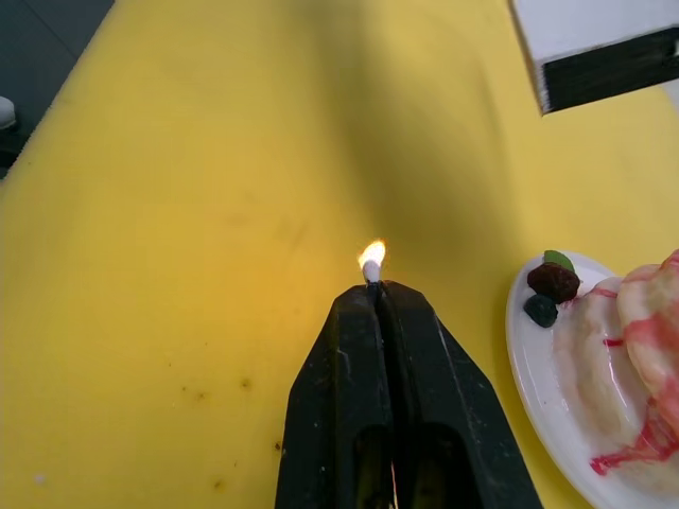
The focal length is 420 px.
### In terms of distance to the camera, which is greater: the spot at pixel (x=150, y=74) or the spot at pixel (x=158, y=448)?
The spot at pixel (x=150, y=74)

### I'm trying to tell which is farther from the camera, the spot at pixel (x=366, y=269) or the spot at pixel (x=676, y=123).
The spot at pixel (x=676, y=123)

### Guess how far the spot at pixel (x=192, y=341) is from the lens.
~4.8 inches

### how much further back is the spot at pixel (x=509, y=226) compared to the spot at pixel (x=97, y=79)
~2.8 inches

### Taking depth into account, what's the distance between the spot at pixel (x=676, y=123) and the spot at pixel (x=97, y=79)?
~20.6 inches

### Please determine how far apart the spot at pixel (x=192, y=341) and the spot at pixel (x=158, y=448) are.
~1.2 inches

